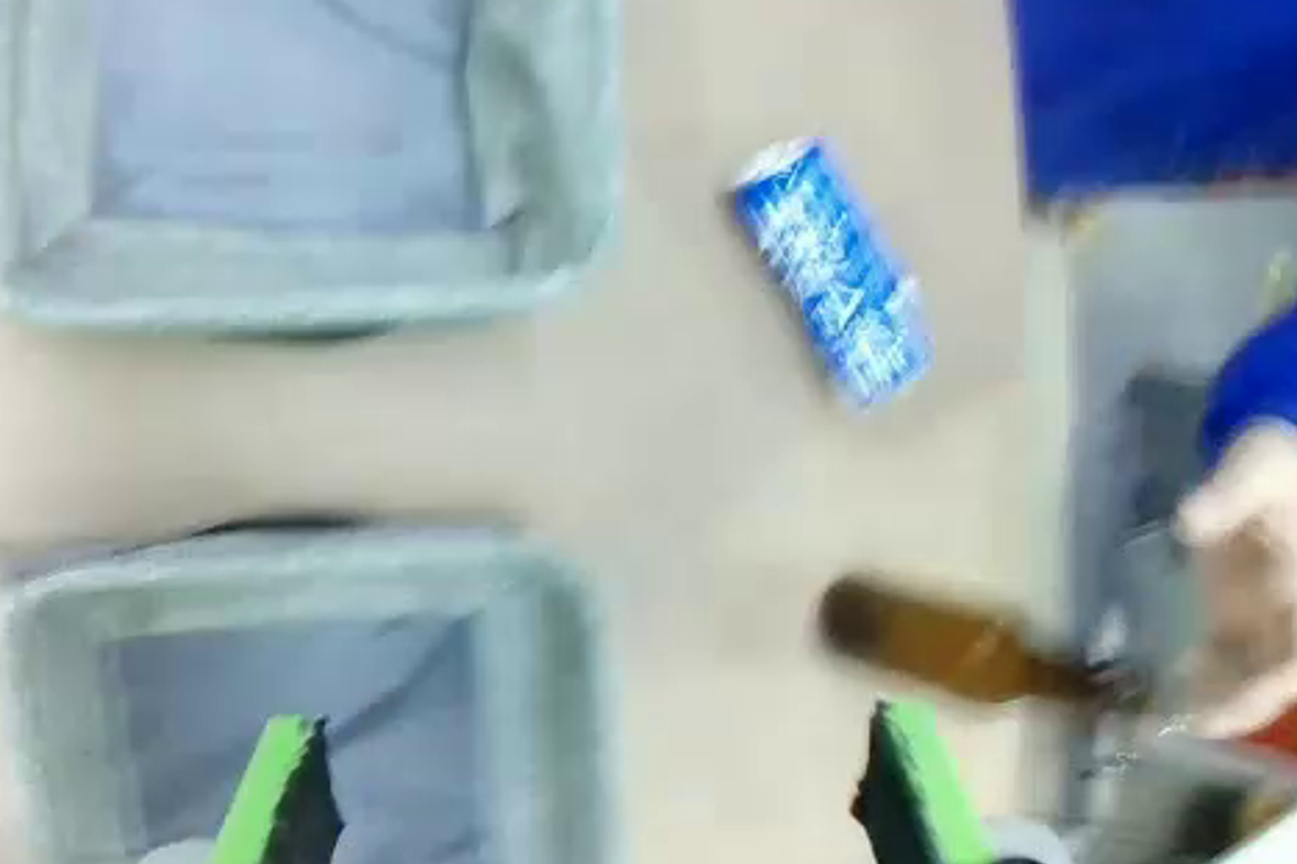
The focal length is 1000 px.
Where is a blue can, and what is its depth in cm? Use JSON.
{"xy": [806, 218], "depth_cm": 43.7}
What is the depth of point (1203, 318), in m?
1.885
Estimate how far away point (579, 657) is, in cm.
38.8
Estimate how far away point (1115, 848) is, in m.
1.891
